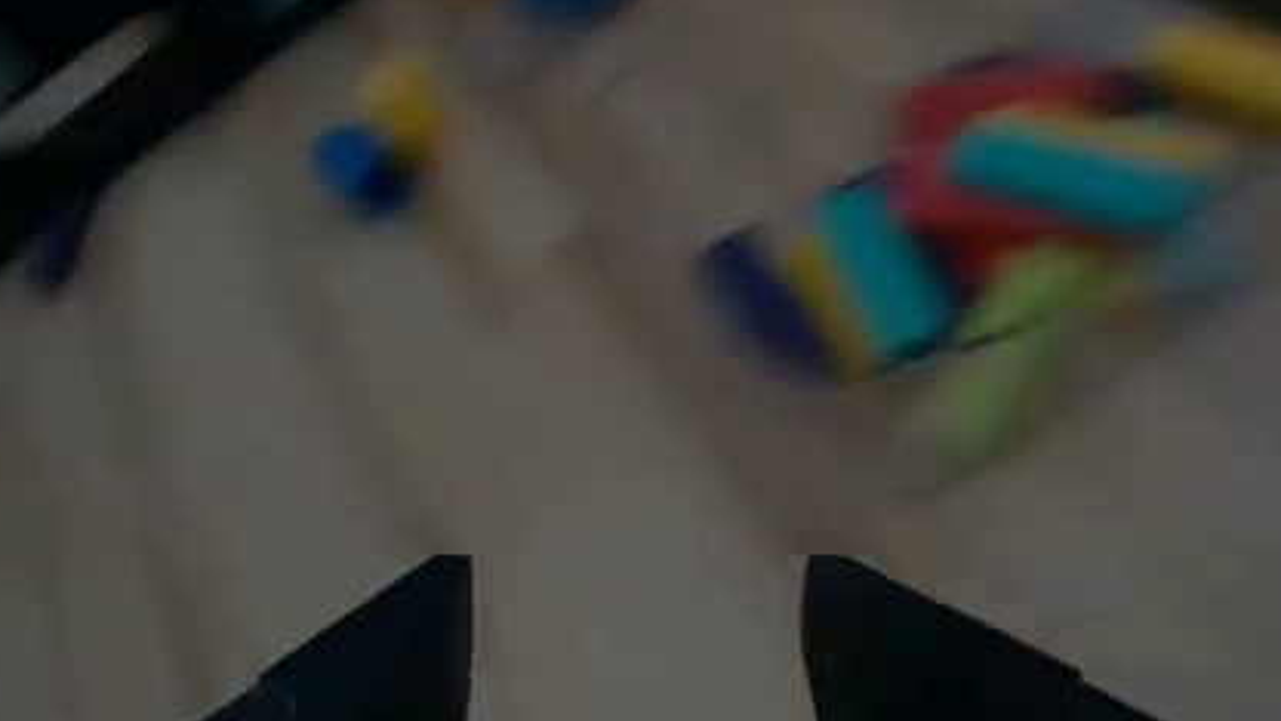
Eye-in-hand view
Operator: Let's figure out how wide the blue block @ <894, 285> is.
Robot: 3 cm
